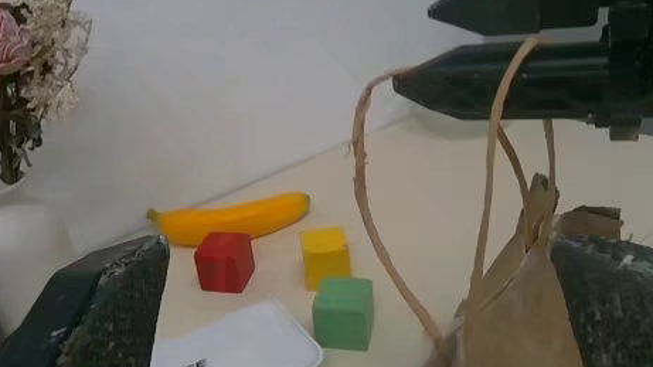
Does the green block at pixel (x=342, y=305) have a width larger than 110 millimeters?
no

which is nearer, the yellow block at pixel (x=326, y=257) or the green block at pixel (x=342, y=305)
green block

